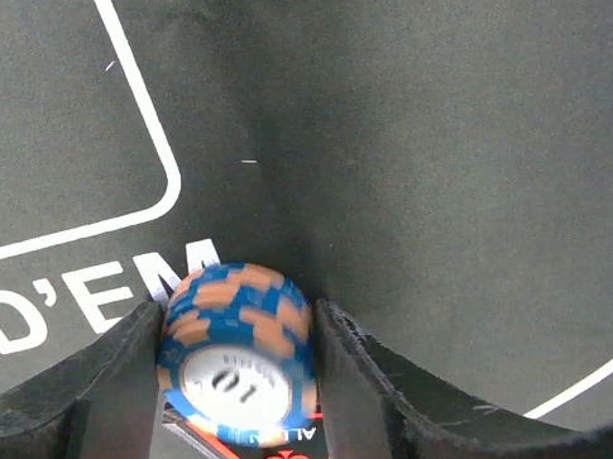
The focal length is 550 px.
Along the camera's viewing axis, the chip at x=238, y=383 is 0.12 m out.
